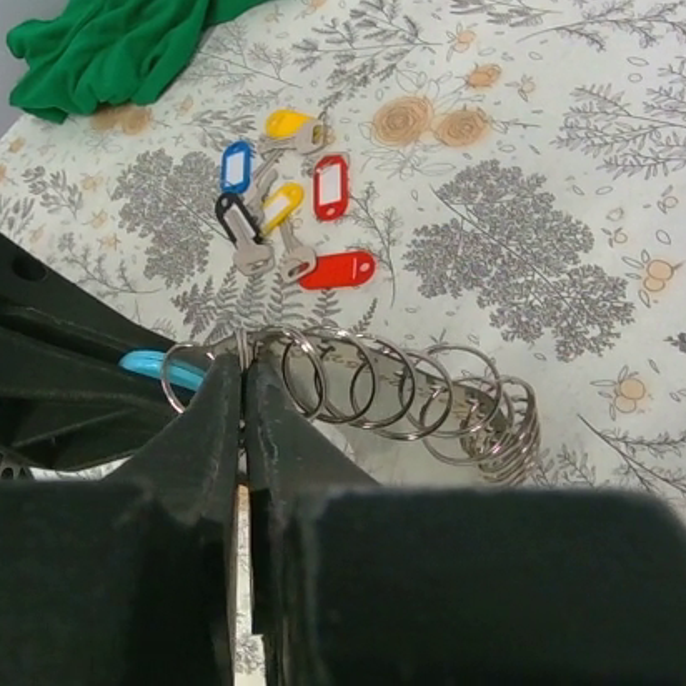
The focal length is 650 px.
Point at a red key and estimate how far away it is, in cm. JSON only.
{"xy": [352, 268], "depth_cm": 38.2}
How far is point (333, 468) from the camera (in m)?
0.085
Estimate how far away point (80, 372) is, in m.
0.182
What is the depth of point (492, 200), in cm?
35.9
